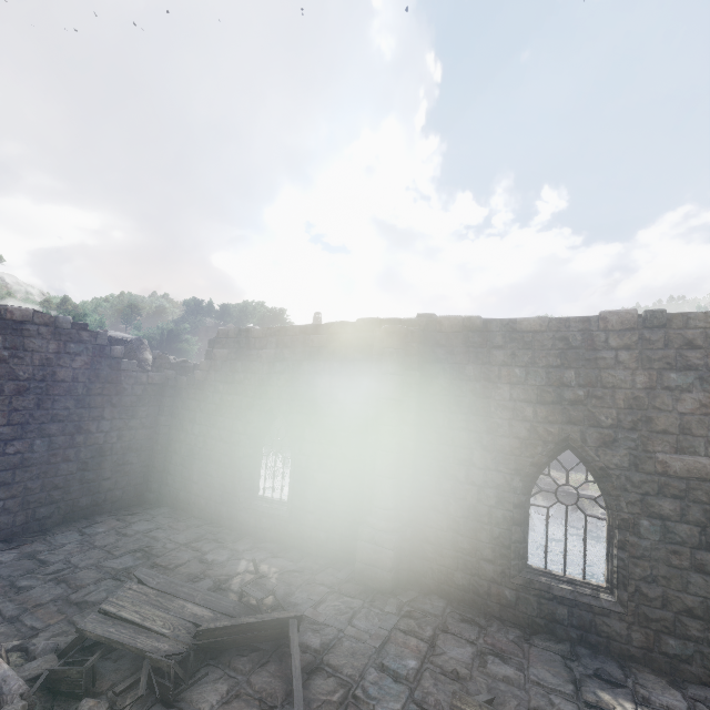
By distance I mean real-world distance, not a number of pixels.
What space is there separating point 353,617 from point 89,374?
10.9 m

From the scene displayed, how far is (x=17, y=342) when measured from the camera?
10.2m

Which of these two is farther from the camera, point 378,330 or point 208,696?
point 378,330

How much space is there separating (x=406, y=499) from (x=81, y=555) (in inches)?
350

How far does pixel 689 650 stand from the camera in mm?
6543

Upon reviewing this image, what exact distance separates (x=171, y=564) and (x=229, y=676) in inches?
179

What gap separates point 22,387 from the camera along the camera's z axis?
1023 centimetres

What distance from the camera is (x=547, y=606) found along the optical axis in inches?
299

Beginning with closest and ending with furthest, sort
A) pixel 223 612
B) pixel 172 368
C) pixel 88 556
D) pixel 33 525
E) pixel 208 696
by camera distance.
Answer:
pixel 208 696, pixel 223 612, pixel 88 556, pixel 33 525, pixel 172 368

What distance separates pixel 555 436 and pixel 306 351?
7.11m

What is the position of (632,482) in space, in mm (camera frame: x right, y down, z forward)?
(5617, 2568, 7176)

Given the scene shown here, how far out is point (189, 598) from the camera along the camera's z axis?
23.1 ft

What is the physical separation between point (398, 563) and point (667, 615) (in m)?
5.30

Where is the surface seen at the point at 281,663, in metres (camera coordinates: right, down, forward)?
(-1.30, 5.46, 6.27)

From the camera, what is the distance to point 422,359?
31.2ft

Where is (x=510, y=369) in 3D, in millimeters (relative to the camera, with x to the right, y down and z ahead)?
(3732, 359, 8500)

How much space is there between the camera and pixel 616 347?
24.8 ft

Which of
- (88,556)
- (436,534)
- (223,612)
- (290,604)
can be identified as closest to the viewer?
(223,612)

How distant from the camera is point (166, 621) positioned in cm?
647

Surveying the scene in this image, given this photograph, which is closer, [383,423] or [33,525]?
[383,423]

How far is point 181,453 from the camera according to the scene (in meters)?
13.4

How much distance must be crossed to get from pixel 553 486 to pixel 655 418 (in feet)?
100

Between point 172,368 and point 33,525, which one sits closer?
point 33,525
